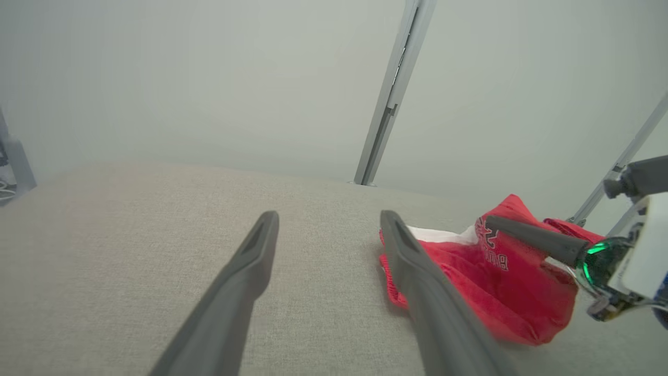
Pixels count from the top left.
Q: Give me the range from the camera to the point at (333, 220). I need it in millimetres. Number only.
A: 382
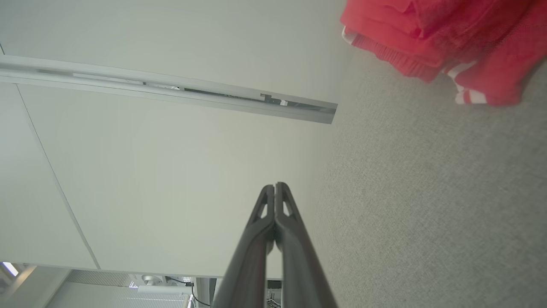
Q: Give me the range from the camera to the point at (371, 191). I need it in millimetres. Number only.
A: 269
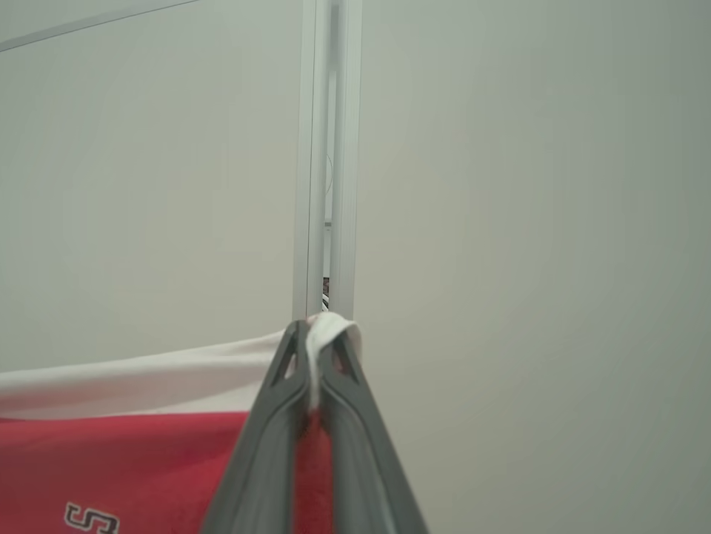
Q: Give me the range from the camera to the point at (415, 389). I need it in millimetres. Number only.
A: 421
